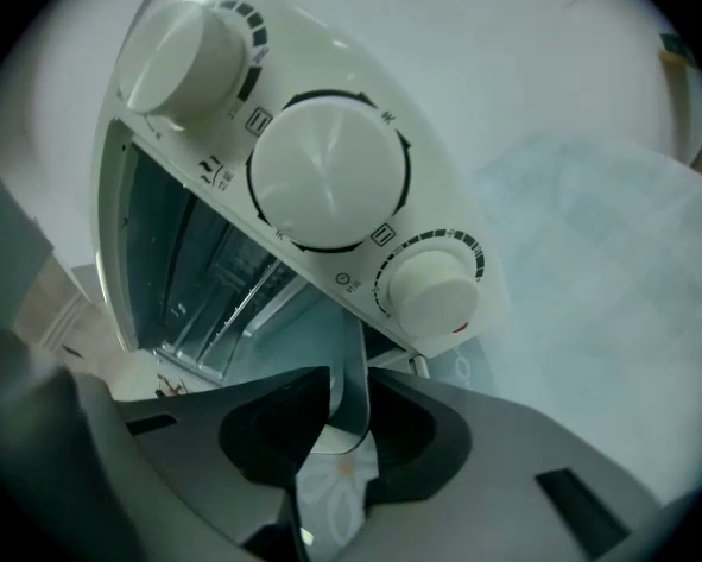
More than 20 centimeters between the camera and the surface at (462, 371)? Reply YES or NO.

NO

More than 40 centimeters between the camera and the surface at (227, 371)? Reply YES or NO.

NO

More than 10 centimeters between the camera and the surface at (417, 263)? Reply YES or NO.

NO

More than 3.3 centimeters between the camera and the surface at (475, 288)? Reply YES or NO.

YES

